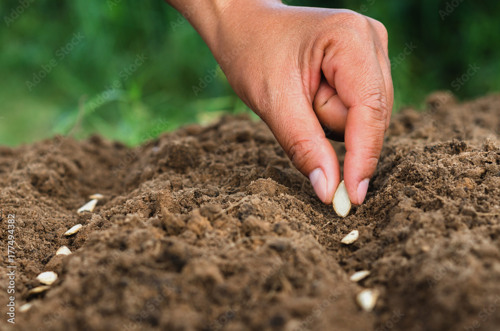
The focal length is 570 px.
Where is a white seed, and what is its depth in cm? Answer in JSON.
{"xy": [341, 201], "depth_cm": 26.5}
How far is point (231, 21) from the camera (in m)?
0.301
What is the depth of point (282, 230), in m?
0.229
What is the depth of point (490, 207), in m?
0.232
